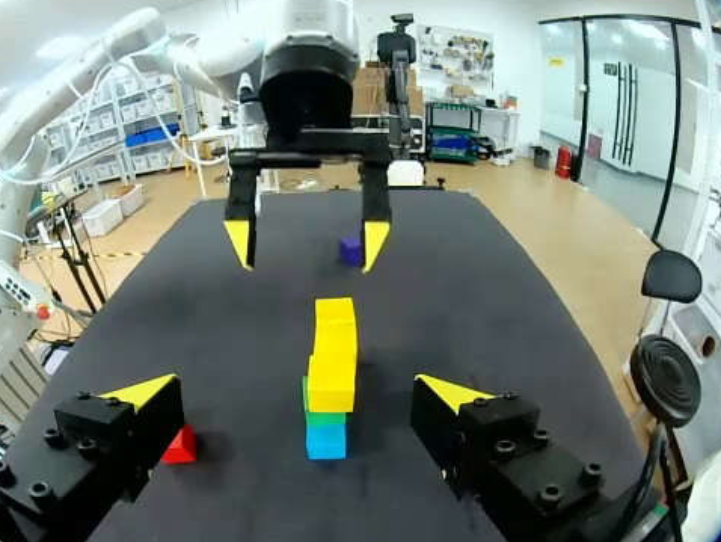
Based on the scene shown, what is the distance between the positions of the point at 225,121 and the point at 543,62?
4649 mm

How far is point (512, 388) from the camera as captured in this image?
28.4 centimetres

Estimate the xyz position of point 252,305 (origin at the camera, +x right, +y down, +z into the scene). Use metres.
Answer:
(-0.136, 0.045, 0.387)

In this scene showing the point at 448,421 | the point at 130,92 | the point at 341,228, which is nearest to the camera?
the point at 448,421

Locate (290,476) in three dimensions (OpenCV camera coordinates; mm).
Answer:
(-49, 164, 211)

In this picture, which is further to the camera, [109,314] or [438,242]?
[438,242]

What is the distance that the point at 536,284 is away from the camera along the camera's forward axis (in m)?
0.432

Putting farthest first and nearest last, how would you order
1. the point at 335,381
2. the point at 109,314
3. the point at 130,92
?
the point at 130,92 → the point at 109,314 → the point at 335,381

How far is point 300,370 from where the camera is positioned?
0.306 metres

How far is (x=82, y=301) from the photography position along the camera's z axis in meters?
1.458

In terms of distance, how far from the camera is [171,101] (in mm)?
3276

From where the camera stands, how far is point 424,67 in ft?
12.016

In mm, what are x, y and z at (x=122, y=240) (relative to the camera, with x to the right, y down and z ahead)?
(-1970, -257, 2130)

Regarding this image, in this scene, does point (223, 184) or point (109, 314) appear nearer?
point (109, 314)

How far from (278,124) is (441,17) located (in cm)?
464.9

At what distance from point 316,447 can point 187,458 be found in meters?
0.109

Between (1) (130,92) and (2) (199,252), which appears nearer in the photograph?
(2) (199,252)

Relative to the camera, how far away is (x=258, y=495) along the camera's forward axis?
0.193 meters

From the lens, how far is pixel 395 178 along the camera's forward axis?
254.2 cm

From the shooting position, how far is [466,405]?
75 mm

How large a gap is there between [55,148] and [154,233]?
3.324 metres

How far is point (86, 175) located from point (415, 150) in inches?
187.49

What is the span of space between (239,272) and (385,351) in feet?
0.824
